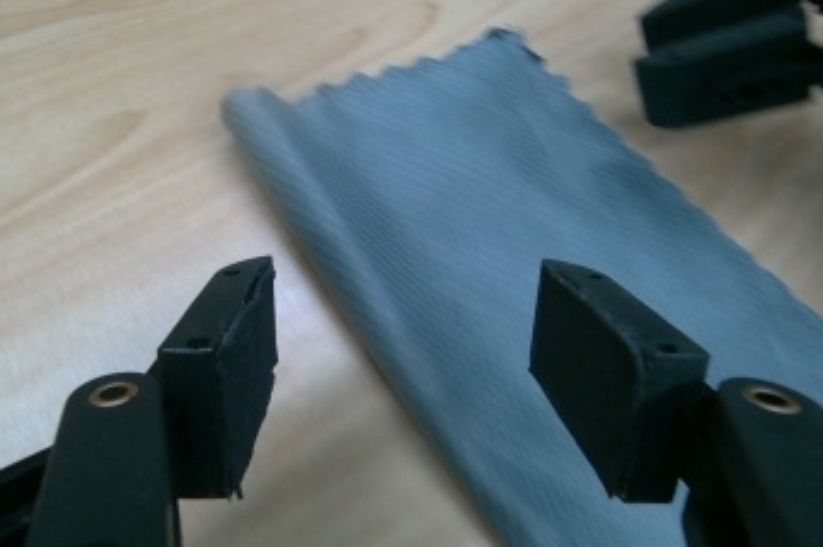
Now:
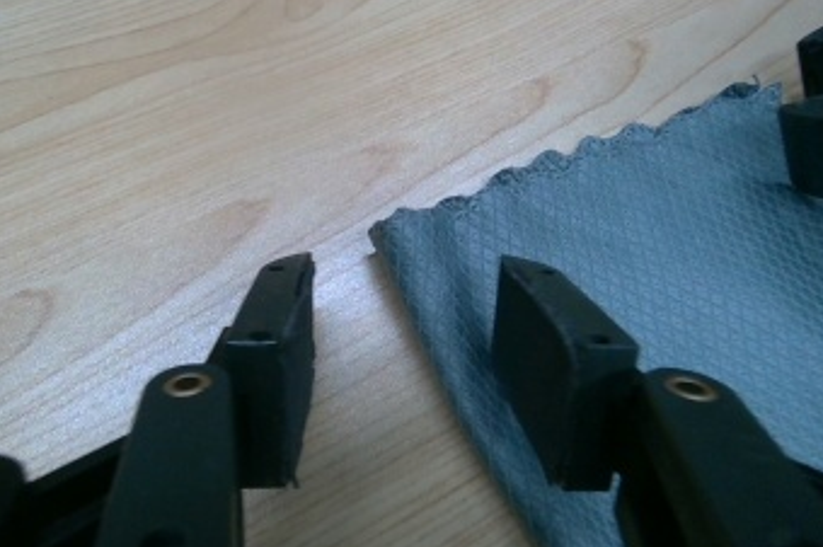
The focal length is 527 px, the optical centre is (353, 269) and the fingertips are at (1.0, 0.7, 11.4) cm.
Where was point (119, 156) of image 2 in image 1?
[26, 81]
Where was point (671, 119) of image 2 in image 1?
[452, 54]
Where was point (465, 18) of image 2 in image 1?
out of view
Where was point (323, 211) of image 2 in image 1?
[188, 117]
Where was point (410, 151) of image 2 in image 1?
[256, 77]
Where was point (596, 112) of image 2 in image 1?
[400, 51]
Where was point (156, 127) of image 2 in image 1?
[56, 61]
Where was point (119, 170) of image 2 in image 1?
[26, 91]
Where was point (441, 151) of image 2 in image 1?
[280, 76]
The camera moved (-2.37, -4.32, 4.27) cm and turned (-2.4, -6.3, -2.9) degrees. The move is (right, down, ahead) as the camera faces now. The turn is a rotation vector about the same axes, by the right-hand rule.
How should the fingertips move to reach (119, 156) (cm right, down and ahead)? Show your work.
Match in image 1: (26, 81)
Lens distortion: small
With the camera's turn undone = (26, 81) rotated by (2.4, 6.3, 2.9) degrees = (107, 53)
Disparity in y = 53 - 156 = -103 px
Pixels from centre = 53 - 269 = -216 px
Depth = (focal length · move down - pixels from centre · move ahead) / disparity = (527 · (-4.32) - (-216) · 4.27) / (-103) = (-2276.64 - (-922.32)) / (-103) = -1354.32 / (-103) = 13.1 cm
Right of the camera = (x - centre x) · depth / focal length = (119 - 353) · 13.1 / 527 = -5.8 cm
Down from the camera = (y - centre y) · depth / focal length = (156 - 269) · 13.1 / 527 = -2.8 cm
From the fingertips = (right, down, depth) - fingertips = (-5.8, -2.8, 13.1) - (1.0, 0.7, 11.4) = (-6.8, -3.5, 1.7) cm
If I closed now, would that point be between the fingertips? no
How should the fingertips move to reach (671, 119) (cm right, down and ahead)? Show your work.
Match in image 1: (452, 54)
Lens distortion: small
With the camera's turn undone = (452, 54) rotated by (2.4, 6.3, 2.9) degrees = (528, 28)
Disparity in x = 528 - 671 = -143 px
Pixels from centre = 528 - 353 = 175 px
Depth = (focal length · move right - pixels from centre · move ahead) / disparity = (527 · (-2.37) - 175 · 4.27) / (-143) = (-1248.99 - 747.25) / (-143) = -1996.24 / (-143) = 14.0 cm
Right of the camera = (x - centre x) · depth / focal length = (671 - 353) · 14.0 / 527 = 8.4 cm
Down from the camera = (y - centre y) · depth / focal length = (119 - 269) · 14.0 / 527 = -4.0 cm
From the fingertips = (right, down, depth) - fingertips = (8.4, -4.0, 14.0) - (1.0, 0.7, 11.4) = (7.4, -4.7, 2.6) cm
If I closed now, would that point be between the fingertips? no
